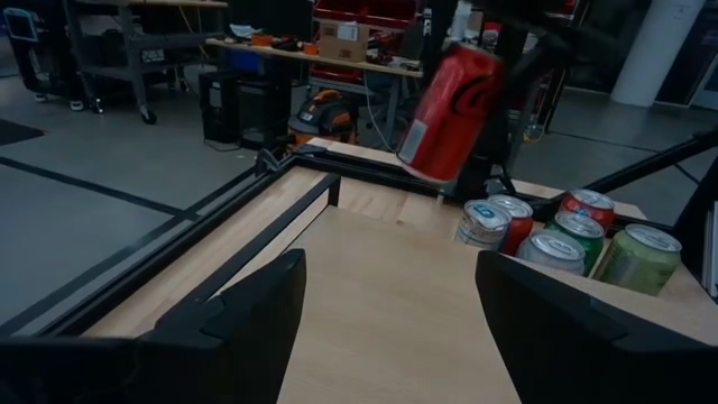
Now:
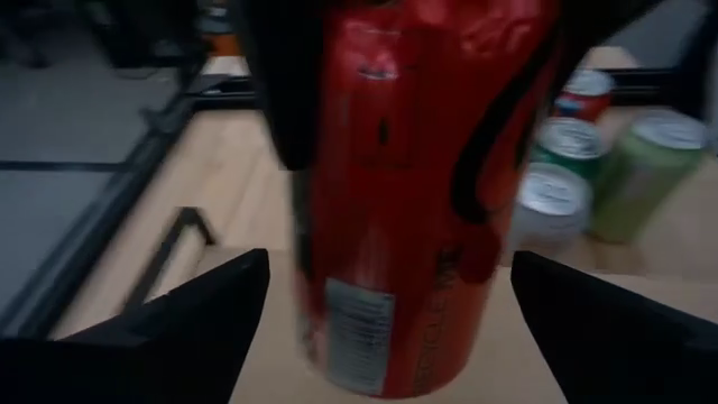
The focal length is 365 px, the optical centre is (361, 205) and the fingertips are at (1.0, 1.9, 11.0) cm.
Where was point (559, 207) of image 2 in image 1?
[563, 255]
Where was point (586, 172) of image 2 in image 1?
[586, 246]
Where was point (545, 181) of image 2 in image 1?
[557, 241]
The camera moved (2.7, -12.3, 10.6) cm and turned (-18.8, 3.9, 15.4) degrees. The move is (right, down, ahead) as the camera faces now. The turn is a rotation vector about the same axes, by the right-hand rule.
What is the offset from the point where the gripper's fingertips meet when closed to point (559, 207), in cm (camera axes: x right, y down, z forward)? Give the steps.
Match in image 1: (563, 255)
Lens distortion: small
Corrected for the turn = (563, 255) rotated by (18.8, -3.9, -15.4) degrees = (528, 83)
Parallax in y = 83 - 207 = -124 px
Pixels from centre = 83 - 205 = -122 px
Depth = (focal length * move down - pixels from centre * move ahead) / parallax = (365 * (-12.3) - (-122) * 10.6) / (-124) = (-4489.5 - (-1293.2)) / (-124) = -3196.3 / (-124) = 25.8 cm
Right of the camera = (x - centre x) * depth / focal length = (559 - 361) * 25.8 / 365 = 14.0 cm
Down from the camera = (y - centre y) * depth / focal length = (207 - 205) * 25.8 / 365 = 0.1 cm
Offset = (right, down, depth) - fingertips = (14.0, 0.1, 25.8) - (1.0, 1.9, 11.0) = (13.0, -1.8, 14.8) cm
Between the fingers? no
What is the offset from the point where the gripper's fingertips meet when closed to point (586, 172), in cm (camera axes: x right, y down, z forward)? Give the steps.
Match in image 1: (586, 246)
Lens distortion: small
Corrected for the turn = (586, 246) rotated by (18.8, -3.9, -15.4) degrees = (549, 68)
Parallax in y = 68 - 172 = -104 px
Pixels from centre = 68 - 205 = -137 px
Depth = (focal length * move down - pixels from centre * move ahead) / parallax = (365 * (-12.3) - (-137) * 10.6) / (-104) = (-4489.5 - (-1452.2)) / (-104) = -3037.3 / (-104) = 29.2 cm
Right of the camera: about 18.2 cm
Down from the camera: about -2.7 cm
Offset = (right, down, depth) - fingertips = (18.2, -2.7, 29.2) - (1.0, 1.9, 11.0) = (17.2, -4.6, 18.2) cm
Between the fingers? no
